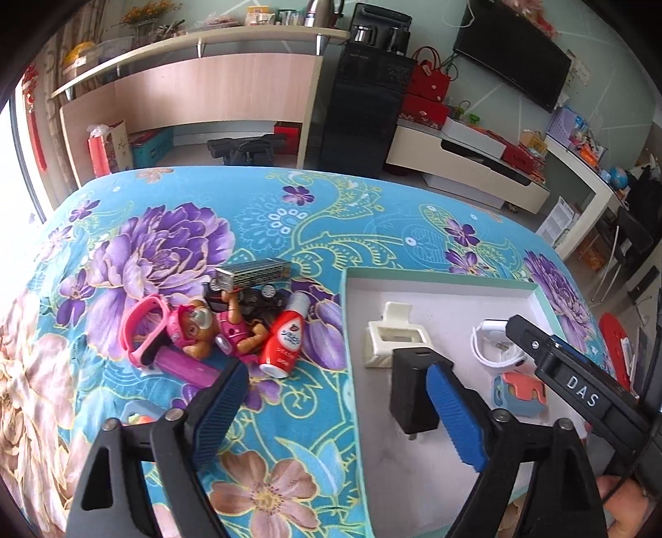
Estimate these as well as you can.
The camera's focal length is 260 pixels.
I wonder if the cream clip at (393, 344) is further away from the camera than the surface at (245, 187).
no

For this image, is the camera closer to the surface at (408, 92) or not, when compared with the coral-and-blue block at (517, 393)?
no

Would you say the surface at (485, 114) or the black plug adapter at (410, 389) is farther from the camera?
the surface at (485, 114)

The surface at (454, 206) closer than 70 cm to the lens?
yes

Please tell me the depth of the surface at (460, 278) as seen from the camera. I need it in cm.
approximately 25 cm

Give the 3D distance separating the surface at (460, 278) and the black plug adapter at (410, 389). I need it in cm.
approximately 16 cm

